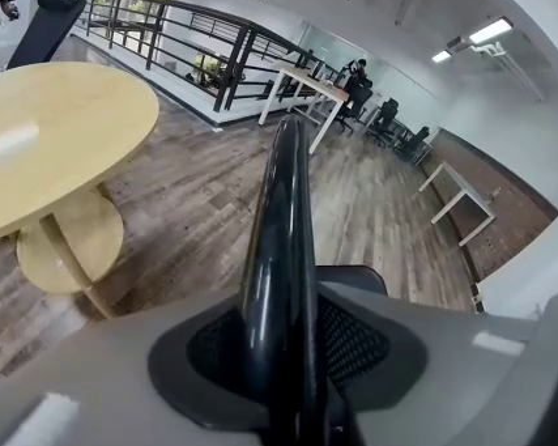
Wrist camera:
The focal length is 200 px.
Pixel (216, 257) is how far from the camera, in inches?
That's 38.4 in.
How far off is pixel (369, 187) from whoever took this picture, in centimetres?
The camera is 233.8 cm from pixel (369, 187).
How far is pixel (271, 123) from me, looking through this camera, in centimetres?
233.2 cm.
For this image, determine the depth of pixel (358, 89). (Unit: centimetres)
It's roughly 299.4 cm from the lens.
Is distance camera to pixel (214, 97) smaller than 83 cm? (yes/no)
No
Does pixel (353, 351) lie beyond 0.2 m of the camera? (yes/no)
No
